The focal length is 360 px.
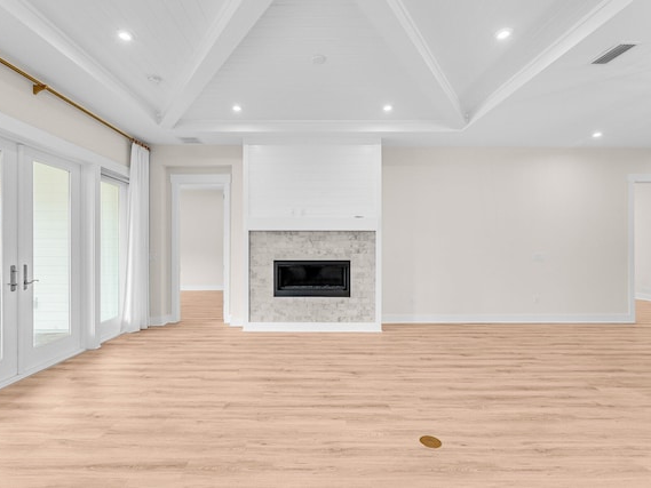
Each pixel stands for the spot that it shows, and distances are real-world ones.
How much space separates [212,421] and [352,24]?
3519 mm

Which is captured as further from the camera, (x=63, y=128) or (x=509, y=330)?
(x=509, y=330)

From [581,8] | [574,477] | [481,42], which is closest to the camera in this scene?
[574,477]

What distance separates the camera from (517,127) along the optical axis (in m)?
4.80

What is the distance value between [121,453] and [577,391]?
3432 millimetres

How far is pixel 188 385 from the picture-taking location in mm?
3054

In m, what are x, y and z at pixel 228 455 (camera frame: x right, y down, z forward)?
(-0.57, 1.22, 2.05)

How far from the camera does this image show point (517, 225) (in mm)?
5765

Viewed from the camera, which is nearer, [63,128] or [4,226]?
[4,226]

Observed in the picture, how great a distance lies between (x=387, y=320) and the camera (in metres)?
5.61

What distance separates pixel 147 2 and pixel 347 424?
3.40 m

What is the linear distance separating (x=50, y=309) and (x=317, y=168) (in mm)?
3604

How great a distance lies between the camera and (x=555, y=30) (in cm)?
297

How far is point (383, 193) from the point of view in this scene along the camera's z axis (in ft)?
18.6

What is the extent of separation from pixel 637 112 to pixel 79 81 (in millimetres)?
6134

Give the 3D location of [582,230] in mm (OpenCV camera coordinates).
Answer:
(4047, -217, 5801)

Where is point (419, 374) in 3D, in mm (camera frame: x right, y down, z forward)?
(877, 1228, 3405)

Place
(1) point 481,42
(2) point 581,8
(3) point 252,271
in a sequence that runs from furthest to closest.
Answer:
(3) point 252,271 > (1) point 481,42 > (2) point 581,8

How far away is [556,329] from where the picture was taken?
5288 mm

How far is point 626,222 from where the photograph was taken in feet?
19.0

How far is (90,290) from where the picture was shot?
162 inches

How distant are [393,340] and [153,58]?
4115 millimetres
